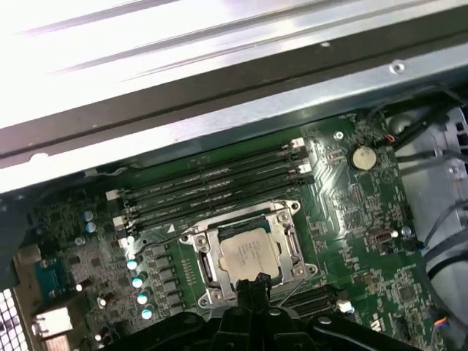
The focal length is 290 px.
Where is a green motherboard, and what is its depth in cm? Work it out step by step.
Position in the image: (140, 216)
Edges: (87, 298), (411, 225)
Size in the image = sqrt((411 - 87)**2 + (298 - 225)**2) = 332 px
Real size ~ 28.0 cm
Depth = focal length * real size / size in the image = 290 * 28.0 / 332 = 24.5 cm
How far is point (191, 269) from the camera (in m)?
0.240
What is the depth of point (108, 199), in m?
0.219
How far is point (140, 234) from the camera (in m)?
0.238
